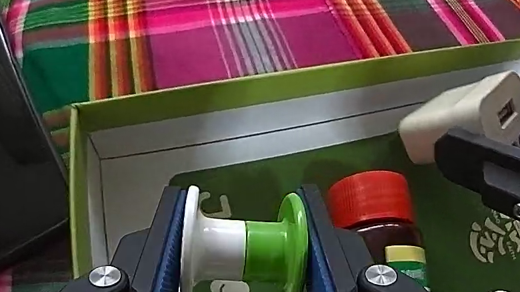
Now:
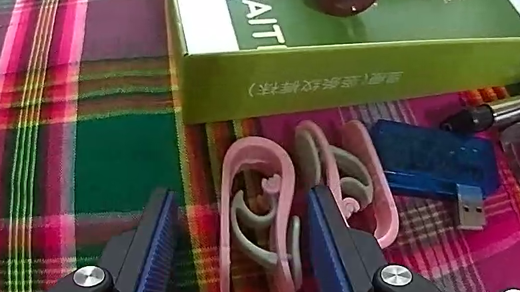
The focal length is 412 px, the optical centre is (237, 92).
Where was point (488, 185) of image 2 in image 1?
out of view
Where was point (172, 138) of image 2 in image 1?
out of view
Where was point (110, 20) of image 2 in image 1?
out of view
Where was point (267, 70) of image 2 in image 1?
out of view
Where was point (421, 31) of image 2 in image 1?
out of view
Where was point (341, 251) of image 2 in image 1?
on the gripper
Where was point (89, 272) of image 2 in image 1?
on the gripper
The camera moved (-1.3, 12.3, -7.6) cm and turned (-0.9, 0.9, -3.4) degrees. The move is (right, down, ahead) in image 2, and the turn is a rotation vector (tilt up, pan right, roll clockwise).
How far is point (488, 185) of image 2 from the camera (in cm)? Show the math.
Same point in image 1: out of view, so can't triangulate
Depth ~ 13.0 cm
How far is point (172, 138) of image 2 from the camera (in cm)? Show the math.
Same point in image 1: out of view, so can't triangulate
Depth ~ 14.3 cm
